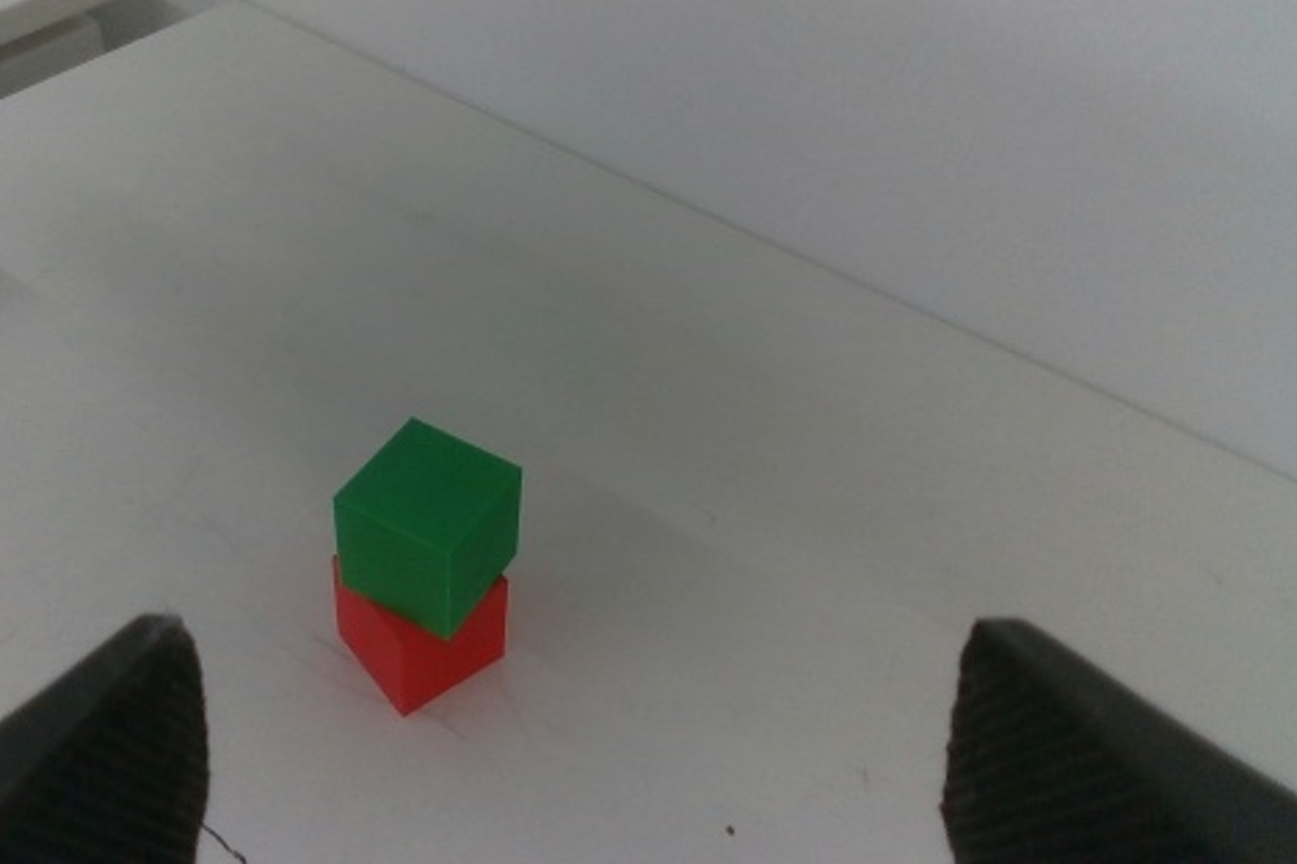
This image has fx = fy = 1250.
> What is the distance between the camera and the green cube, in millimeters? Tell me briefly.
Somewhere near 448 mm.
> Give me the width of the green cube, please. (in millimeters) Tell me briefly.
roughly 66 mm
